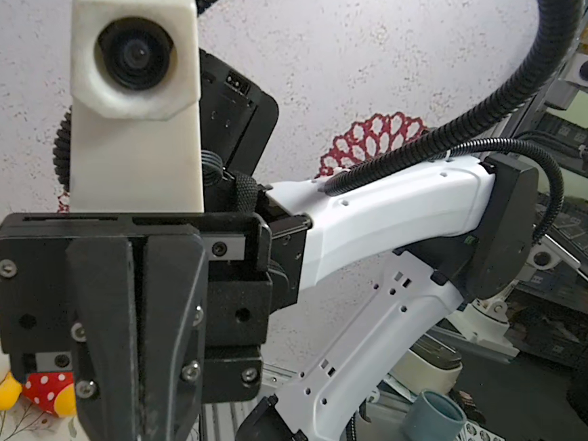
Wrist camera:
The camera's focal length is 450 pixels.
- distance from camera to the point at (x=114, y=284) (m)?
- 0.121 m
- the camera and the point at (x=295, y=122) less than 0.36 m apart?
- No
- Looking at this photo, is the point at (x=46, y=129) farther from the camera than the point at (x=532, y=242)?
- Yes
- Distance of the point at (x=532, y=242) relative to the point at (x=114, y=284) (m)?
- 0.390 m
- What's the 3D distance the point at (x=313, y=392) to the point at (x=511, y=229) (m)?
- 0.211 m
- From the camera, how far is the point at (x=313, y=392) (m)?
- 0.430 m
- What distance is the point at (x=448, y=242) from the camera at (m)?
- 0.408 m
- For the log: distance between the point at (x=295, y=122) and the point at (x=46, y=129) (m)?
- 0.347 m
